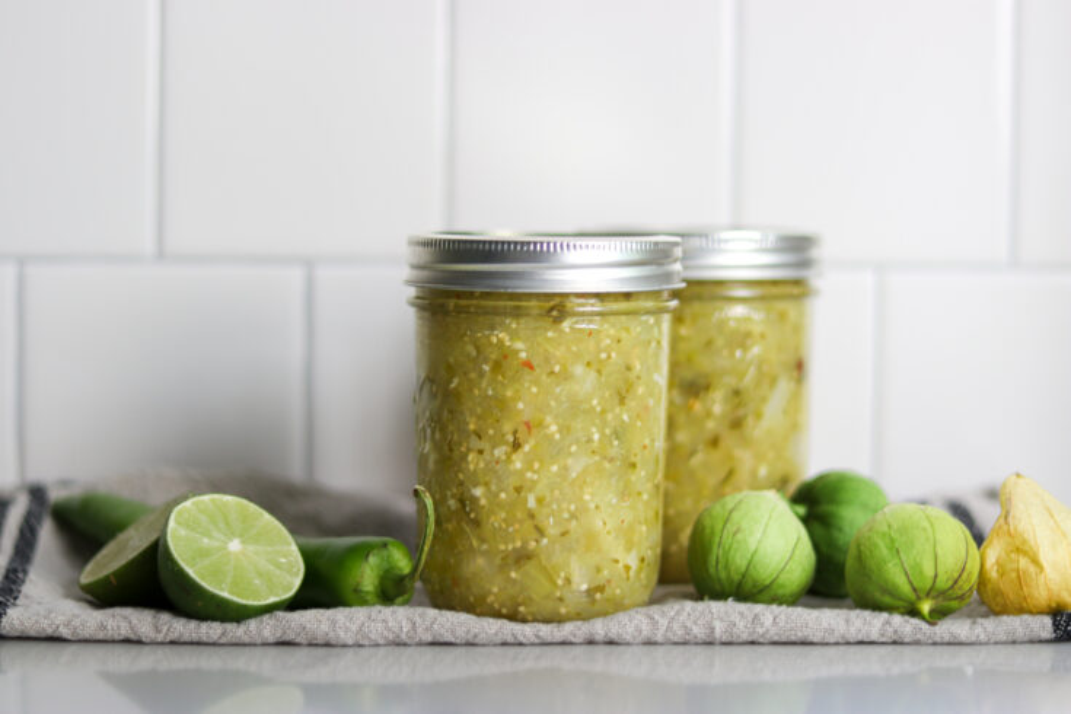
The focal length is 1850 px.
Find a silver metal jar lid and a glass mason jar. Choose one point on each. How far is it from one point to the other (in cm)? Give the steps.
Silver metal jar lid: at (545, 263), depth ≈ 60.4 cm
Glass mason jar: at (544, 417), depth ≈ 60.8 cm
Gap across the image ≈ 5.1 cm
Depth gap = 60.8 − 60.4 = 0.4 cm
Distance = √(gap across the image² + depth gap²) = √(5.1² + 0.4²) = 5.1 cm
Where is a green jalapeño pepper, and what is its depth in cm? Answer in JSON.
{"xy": [318, 554], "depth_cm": 63.7}
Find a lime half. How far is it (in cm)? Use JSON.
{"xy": [228, 558], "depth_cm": 61.6}
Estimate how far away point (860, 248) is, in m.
0.803
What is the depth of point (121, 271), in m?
0.795
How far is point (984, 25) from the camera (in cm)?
79.5
